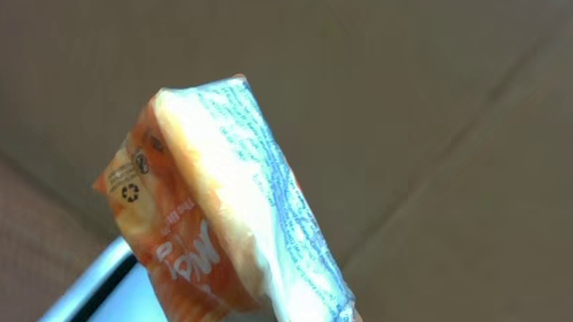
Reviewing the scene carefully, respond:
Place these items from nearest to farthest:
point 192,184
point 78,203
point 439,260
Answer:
1. point 192,184
2. point 439,260
3. point 78,203

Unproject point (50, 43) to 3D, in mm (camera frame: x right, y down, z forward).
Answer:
(-137, -68, 269)

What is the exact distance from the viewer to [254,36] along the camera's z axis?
0.694 ft

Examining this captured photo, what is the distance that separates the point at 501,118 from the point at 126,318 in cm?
17.4

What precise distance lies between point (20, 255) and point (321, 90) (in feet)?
0.69

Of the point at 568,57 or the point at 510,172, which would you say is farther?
the point at 510,172

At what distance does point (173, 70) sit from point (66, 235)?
0.467 feet

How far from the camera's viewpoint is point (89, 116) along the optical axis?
27.6cm

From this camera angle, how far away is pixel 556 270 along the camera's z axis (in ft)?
0.62

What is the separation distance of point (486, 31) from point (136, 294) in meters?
0.18

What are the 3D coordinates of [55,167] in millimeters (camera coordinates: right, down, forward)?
(-156, 5, 307)

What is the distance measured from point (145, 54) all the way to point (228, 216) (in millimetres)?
180

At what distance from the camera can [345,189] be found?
22.0 cm

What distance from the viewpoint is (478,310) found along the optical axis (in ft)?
0.70

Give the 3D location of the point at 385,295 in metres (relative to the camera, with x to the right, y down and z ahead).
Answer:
(0.055, 0.074, 0.233)

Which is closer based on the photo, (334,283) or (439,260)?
(334,283)

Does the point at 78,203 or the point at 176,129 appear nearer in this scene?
the point at 176,129

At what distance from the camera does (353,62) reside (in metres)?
0.20

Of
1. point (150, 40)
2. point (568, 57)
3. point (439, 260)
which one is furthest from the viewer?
point (150, 40)

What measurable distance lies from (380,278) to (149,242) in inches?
6.21

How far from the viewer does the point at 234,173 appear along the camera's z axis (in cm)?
9.3

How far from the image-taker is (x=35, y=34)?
0.27 meters

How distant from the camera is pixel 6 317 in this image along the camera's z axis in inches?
9.42
